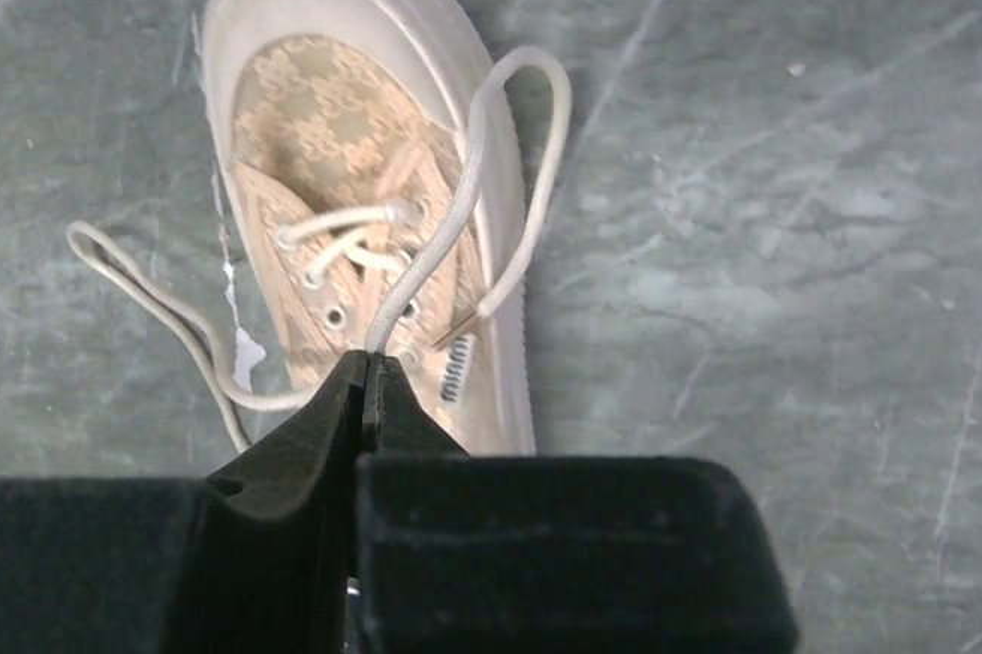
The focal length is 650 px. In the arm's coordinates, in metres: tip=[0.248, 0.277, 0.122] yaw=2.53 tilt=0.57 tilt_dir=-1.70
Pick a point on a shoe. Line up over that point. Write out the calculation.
Shoe: at (366, 144)
Going straight down, the gripper lands at: (436, 281)
Gap right in the image ~ -0.029 m
Gap up in the image ~ 0.040 m
Image right, in the arm's axes = (cos(yaw), sin(yaw)) = (cos(2.53), sin(2.53)) = (-0.819, 0.574)
Image up, in the arm's axes = (-sin(yaw), cos(yaw)) = (-0.574, -0.819)
Move = gap right * image right + gap up * image up = -0.029 * (-0.819, 0.574) + 0.040 * (-0.574, -0.819) = (0.001, -0.049) m
Goal = tip + move = (0.248, 0.277) + (0.001, -0.049) = (0.249, 0.228) m
Distance to move = sqrt(0.001**2 + (-0.049)**2) = 0.049 m
Lined up already (within 0.02 m)? 0.049 >= 0.02, so no
